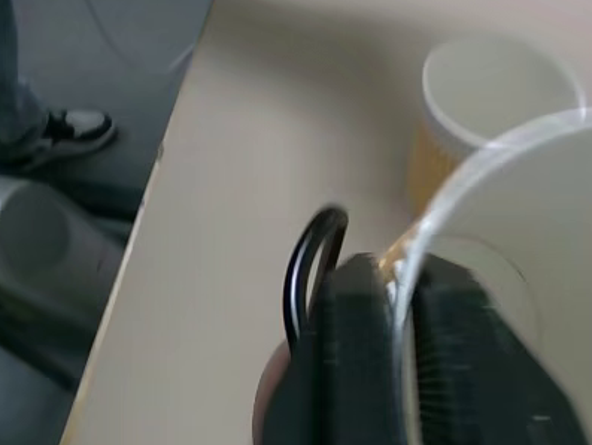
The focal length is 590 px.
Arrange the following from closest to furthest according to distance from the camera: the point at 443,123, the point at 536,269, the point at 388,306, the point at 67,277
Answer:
the point at 388,306
the point at 536,269
the point at 443,123
the point at 67,277

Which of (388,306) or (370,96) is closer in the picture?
(388,306)

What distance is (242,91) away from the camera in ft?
1.151

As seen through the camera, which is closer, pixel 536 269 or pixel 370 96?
pixel 536 269

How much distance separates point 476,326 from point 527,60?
235mm

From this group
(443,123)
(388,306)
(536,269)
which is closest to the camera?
(388,306)

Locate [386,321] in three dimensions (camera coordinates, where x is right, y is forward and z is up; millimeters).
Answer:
(11, 72, -12)

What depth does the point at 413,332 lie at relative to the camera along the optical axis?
75mm

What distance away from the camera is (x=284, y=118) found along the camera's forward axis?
342 mm

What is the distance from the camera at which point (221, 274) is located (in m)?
0.289

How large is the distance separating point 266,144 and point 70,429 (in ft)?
0.561

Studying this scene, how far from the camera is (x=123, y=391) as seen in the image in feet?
0.848

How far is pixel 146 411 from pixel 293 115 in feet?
0.585

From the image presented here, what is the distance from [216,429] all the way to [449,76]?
0.188 metres

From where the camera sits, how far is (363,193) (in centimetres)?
31.5

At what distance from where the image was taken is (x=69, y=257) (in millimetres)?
458

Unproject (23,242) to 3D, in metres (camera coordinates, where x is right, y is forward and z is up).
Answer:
(-0.195, 0.430, -0.014)

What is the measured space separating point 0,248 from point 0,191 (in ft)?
0.139

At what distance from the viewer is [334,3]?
39.8 centimetres

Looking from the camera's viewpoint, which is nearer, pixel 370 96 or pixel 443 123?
pixel 443 123

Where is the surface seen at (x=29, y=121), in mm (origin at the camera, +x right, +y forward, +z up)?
(-549, 1236, 208)

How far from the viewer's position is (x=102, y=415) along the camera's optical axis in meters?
0.253
